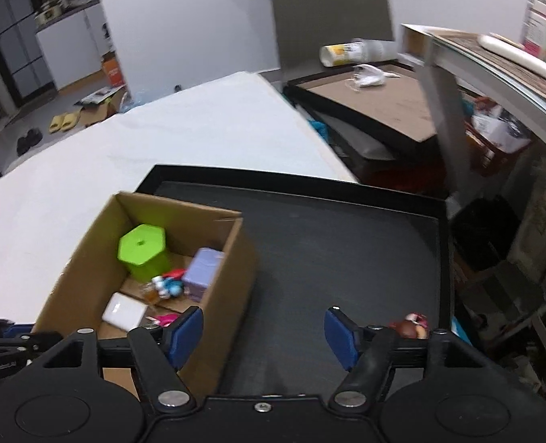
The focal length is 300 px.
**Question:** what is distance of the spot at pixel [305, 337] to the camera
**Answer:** Approximately 294 millimetres.

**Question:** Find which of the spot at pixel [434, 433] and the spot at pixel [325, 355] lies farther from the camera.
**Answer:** That would be the spot at pixel [325, 355].

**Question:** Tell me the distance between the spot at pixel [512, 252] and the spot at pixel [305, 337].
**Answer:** They're about 515 millimetres apart.

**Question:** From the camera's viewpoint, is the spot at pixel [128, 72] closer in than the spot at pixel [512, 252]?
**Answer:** No

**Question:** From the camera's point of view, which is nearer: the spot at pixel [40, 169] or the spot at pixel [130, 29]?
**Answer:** That would be the spot at pixel [40, 169].

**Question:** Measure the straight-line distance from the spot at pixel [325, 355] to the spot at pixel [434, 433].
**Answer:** Roughly 260 millimetres.

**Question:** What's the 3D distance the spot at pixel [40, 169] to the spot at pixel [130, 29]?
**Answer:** Close to 1094 millimetres.

